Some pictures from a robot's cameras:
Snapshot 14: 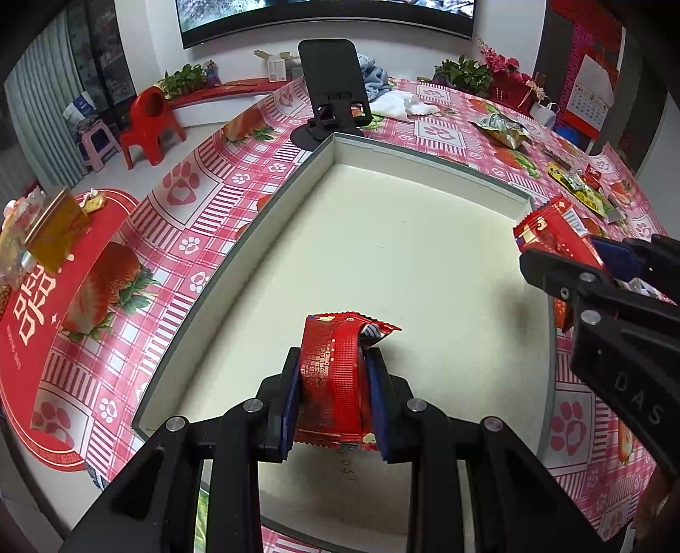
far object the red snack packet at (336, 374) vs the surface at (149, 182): The surface at (149, 182)
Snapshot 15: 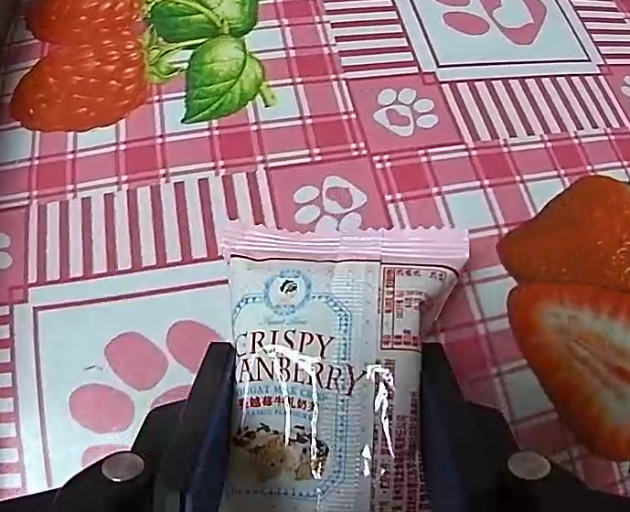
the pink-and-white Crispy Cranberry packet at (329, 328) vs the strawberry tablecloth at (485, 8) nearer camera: The pink-and-white Crispy Cranberry packet
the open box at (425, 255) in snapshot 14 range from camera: 7.4 inches
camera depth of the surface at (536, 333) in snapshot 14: 5.4 inches
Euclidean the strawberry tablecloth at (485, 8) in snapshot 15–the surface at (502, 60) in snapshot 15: 1.0 inches
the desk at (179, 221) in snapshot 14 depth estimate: 7.8 inches
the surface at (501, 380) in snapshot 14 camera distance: 5.4 inches
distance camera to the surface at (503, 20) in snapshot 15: 7.2 inches
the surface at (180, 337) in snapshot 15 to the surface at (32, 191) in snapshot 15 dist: 2.4 inches
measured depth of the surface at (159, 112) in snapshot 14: 45.4 inches
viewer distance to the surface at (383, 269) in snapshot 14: 7.1 inches
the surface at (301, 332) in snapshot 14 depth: 6.2 inches
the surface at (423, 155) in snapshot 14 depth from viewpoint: 8.3 inches
